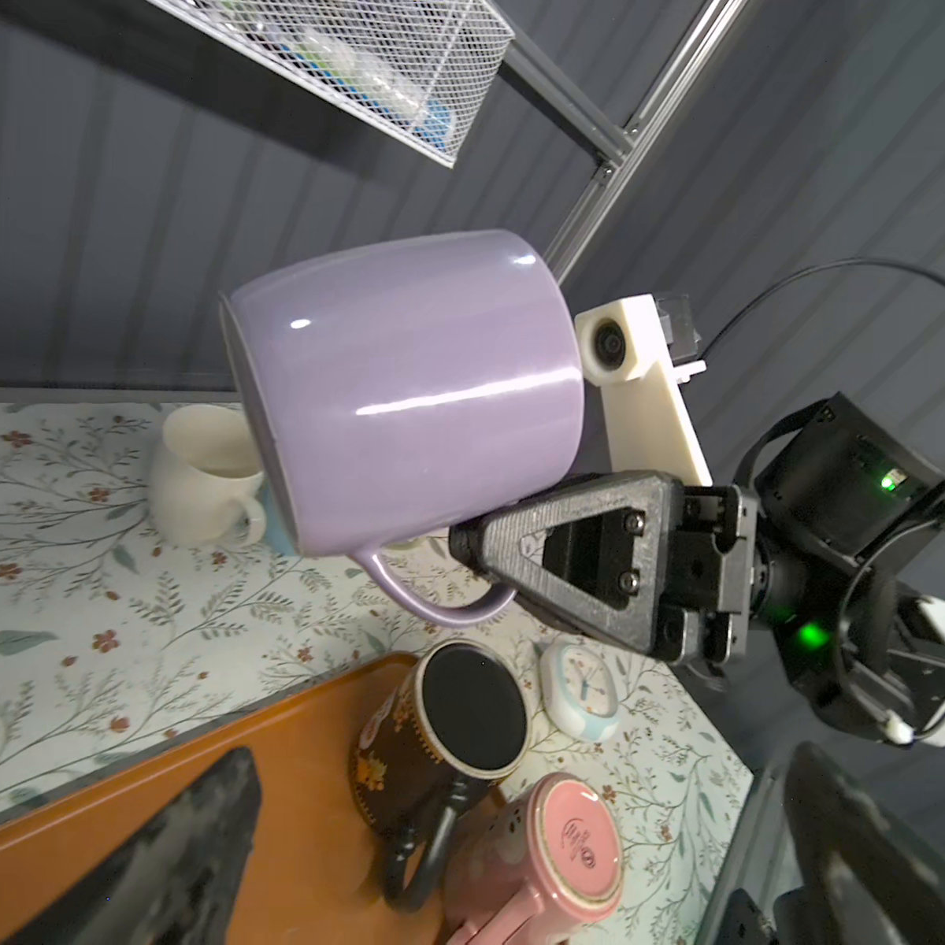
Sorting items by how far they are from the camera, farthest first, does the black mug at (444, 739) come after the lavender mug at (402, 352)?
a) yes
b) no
b

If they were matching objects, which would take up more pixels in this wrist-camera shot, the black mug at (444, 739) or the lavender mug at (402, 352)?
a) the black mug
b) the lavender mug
b

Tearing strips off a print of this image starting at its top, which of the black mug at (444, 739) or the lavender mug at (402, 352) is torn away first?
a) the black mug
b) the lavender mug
b

